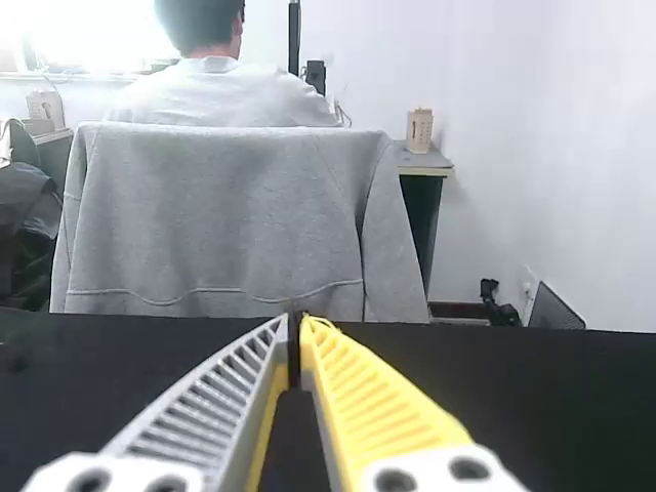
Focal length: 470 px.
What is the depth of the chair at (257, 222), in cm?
74.6
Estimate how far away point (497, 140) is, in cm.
192.5
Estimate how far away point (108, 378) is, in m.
0.51
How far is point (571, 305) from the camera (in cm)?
143.3
